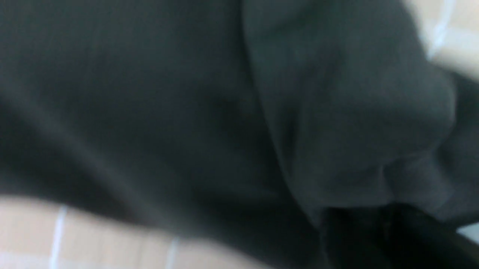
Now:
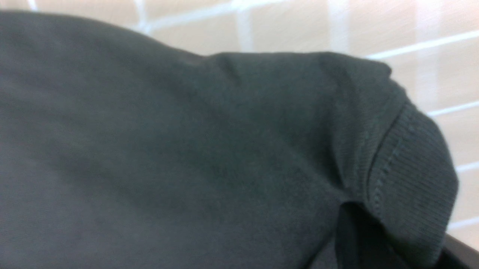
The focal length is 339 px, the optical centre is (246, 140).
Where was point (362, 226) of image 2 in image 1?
on the gripper
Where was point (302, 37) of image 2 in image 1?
out of view
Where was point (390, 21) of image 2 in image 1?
out of view
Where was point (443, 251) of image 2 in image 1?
on the gripper
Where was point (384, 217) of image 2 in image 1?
on the gripper
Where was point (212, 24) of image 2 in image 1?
out of view
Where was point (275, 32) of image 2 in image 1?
out of view
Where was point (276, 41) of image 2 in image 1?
out of view
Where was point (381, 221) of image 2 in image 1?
on the gripper
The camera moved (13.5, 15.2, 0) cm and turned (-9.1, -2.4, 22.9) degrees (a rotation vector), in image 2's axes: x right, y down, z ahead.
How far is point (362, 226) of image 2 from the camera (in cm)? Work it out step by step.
Match in image 1: it moves with the camera, so can't triangulate
Estimated depth: about 9.4 cm
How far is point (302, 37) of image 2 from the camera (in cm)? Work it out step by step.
Match in image 1: out of view, so can't triangulate
Estimated depth: about 17.8 cm
